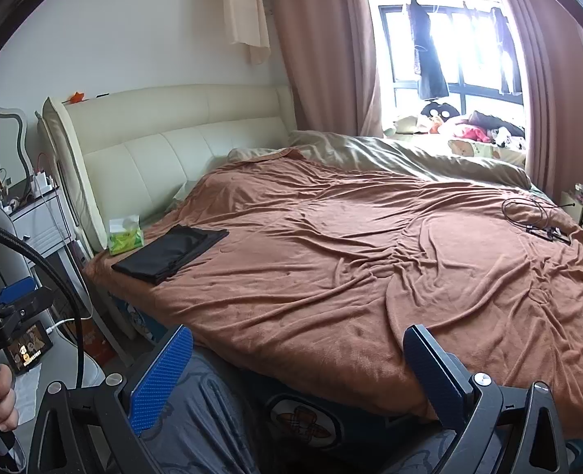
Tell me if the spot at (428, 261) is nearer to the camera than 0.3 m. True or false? false
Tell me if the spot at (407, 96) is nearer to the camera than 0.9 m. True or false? false
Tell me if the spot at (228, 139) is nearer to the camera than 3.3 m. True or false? true
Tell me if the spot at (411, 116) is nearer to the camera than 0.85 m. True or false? false
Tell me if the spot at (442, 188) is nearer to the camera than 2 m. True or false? true
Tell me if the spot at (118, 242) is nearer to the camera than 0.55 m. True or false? false
